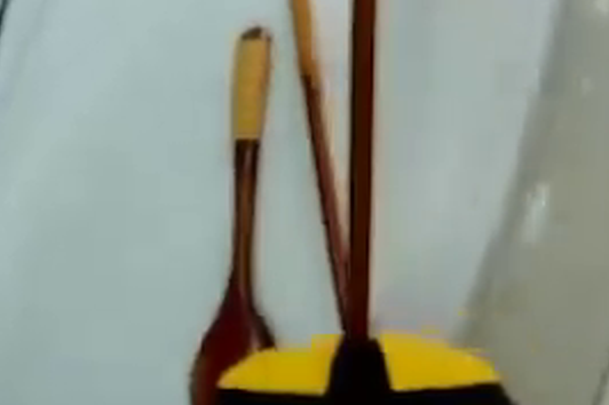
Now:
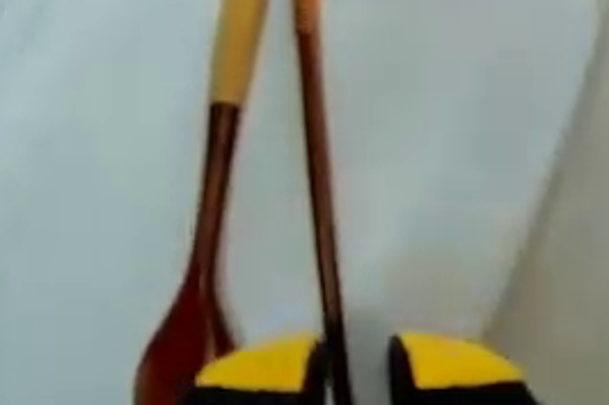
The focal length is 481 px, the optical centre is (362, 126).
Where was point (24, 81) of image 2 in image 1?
[57, 132]
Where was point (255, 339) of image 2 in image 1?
[287, 332]
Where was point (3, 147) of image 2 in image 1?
[44, 192]
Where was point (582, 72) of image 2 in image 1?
[537, 91]
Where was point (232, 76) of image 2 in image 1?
[249, 116]
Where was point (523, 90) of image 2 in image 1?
[488, 111]
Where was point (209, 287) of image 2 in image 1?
[248, 296]
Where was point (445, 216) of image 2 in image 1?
[431, 218]
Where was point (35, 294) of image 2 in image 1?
[89, 317]
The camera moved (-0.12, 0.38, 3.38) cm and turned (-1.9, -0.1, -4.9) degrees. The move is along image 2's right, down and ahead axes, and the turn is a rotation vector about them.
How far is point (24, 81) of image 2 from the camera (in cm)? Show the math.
Match in image 1: (57, 132)
Lens distortion: too large to triangulate
Estimated depth ≈ 19.0 cm
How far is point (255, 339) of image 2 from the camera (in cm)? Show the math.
Match in image 1: (287, 332)
Lens distortion: too large to triangulate
Estimated depth ≈ 12.8 cm
